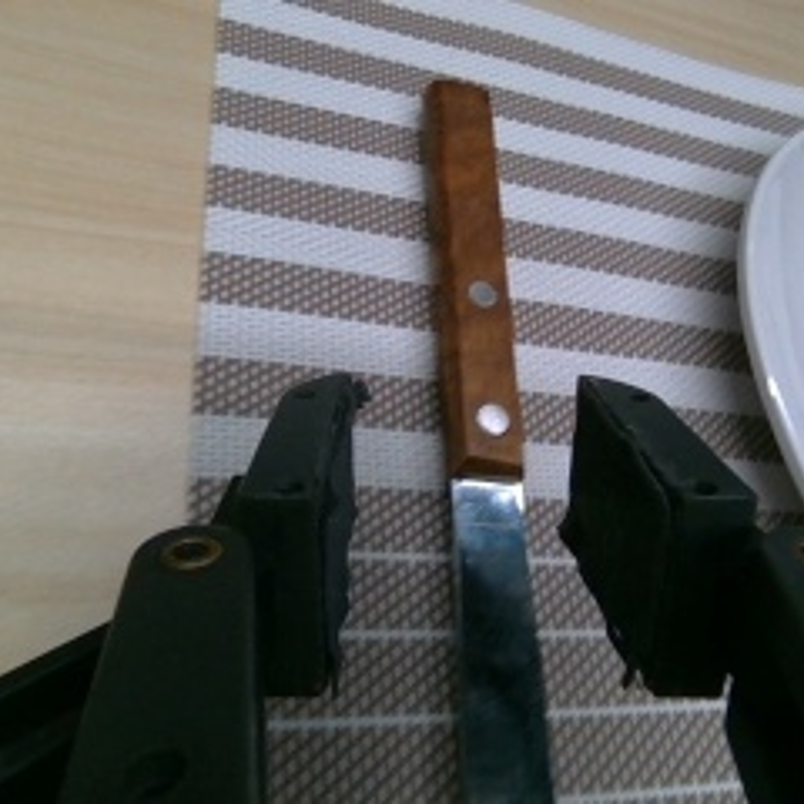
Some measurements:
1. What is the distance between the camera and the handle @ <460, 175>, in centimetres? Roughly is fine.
16 centimetres
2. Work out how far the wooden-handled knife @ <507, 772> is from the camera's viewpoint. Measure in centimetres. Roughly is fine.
11 centimetres
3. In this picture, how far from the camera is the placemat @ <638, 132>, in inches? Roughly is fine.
8 inches
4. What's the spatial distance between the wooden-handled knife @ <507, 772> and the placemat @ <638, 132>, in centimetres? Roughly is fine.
17 centimetres
